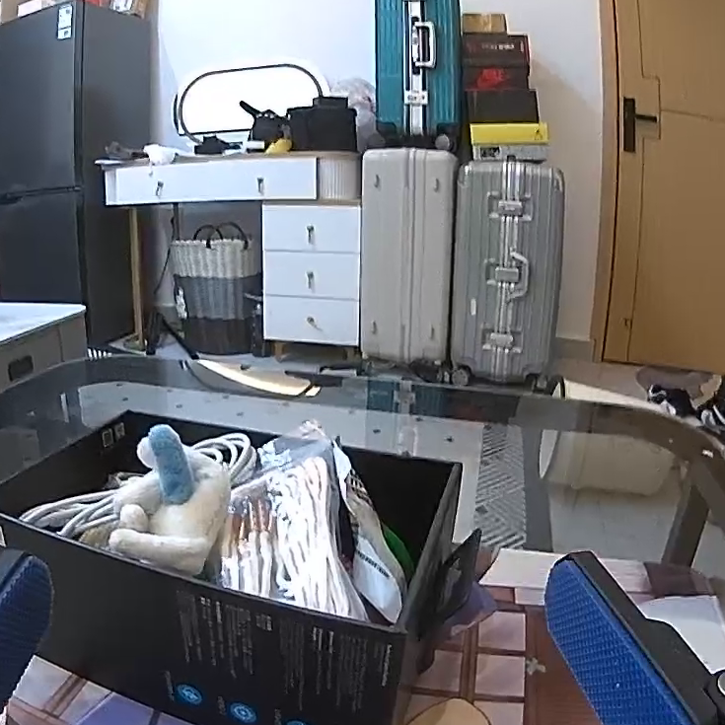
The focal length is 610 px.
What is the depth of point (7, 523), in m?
0.206
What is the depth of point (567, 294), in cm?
219.1
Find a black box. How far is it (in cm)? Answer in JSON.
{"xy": [283, 679], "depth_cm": 17.4}
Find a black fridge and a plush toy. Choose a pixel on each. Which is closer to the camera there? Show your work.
Black fridge: at (75, 68), depth ≈ 197.0 cm
Plush toy: at (174, 509), depth ≈ 22.5 cm
Compare the depths: 22.5 < 197.0
Answer: plush toy
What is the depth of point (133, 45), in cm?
221.5
